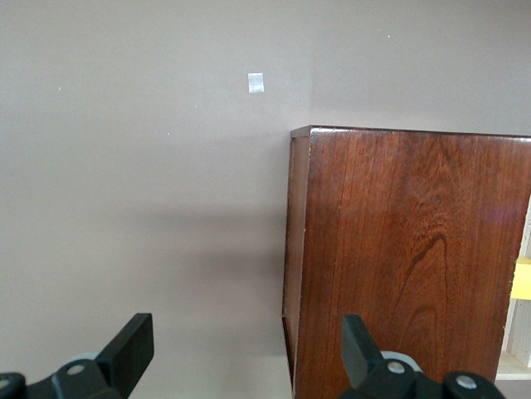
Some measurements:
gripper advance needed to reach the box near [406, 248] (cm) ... 20.1
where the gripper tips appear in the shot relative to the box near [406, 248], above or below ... below
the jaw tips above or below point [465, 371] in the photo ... above
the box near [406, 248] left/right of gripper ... right
